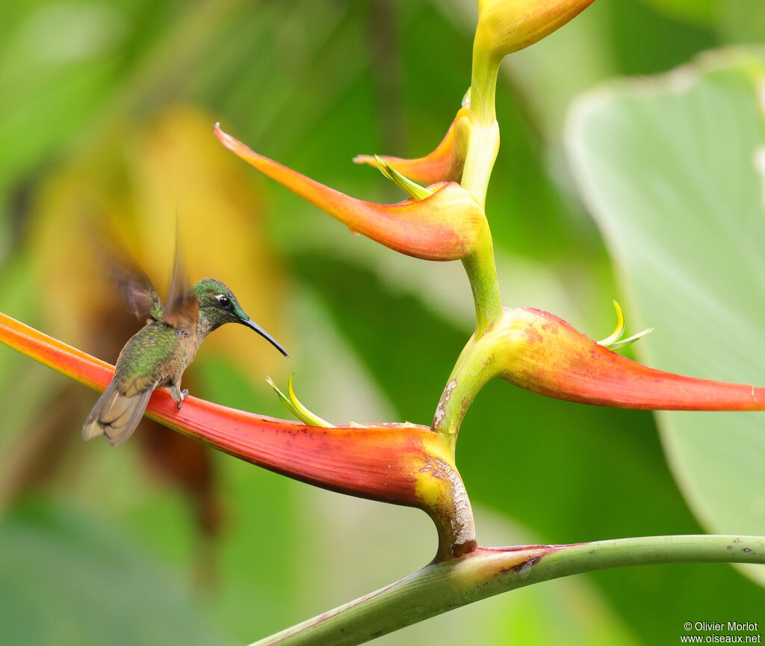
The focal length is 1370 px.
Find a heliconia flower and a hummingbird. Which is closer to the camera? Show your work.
Heliconia flower: pixel (389, 223), depth ≈ 49.5 cm
Hummingbird: pixel (160, 347), depth ≈ 60.2 cm
Depths: 49.5 < 60.2
Closer: heliconia flower
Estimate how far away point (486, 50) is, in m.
0.531
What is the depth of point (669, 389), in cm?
51.0
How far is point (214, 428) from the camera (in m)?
0.508
